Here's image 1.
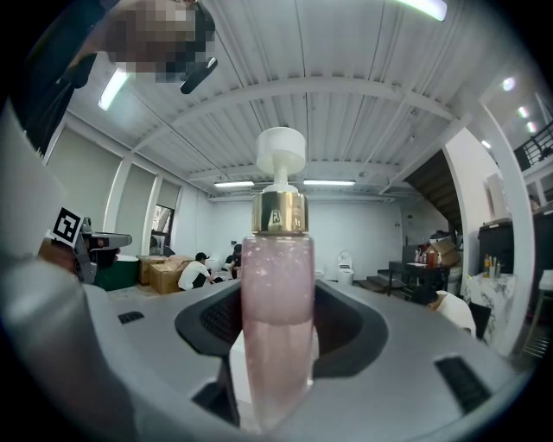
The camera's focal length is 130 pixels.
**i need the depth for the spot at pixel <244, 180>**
3.05 m

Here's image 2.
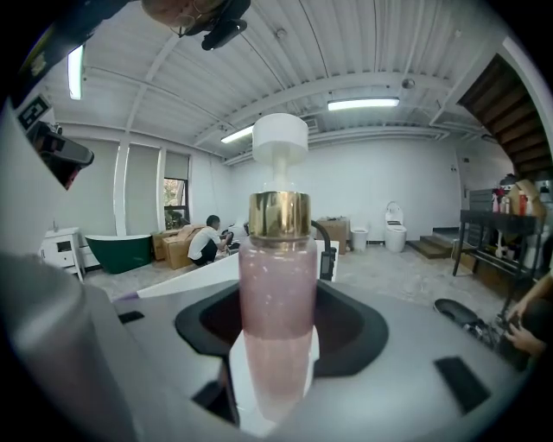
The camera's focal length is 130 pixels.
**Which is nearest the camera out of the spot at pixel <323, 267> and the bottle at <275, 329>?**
the bottle at <275, 329>

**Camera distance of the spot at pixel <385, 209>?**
2.46 m

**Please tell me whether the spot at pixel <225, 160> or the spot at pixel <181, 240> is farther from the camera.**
the spot at pixel <225, 160>

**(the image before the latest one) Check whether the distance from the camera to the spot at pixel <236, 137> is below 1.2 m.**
no

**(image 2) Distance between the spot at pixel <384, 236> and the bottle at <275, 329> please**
3.32 m

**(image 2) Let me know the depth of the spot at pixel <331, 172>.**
2.92 m

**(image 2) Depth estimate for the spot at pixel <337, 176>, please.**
2.87 m

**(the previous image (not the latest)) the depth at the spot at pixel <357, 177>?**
2.80 m

